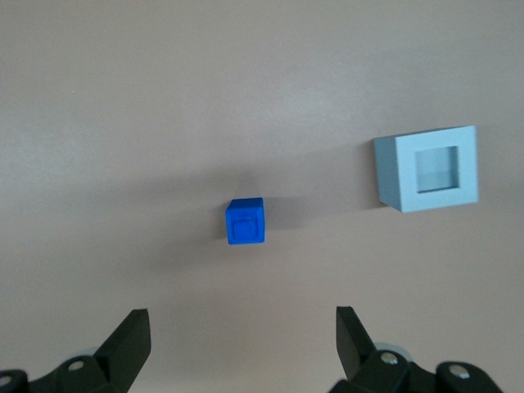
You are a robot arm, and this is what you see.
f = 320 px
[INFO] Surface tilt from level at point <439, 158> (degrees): 6
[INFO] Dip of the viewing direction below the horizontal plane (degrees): 80
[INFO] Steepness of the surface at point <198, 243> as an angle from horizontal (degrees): 0
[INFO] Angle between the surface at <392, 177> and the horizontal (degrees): 89
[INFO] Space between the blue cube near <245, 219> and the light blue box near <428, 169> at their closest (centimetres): 15.8
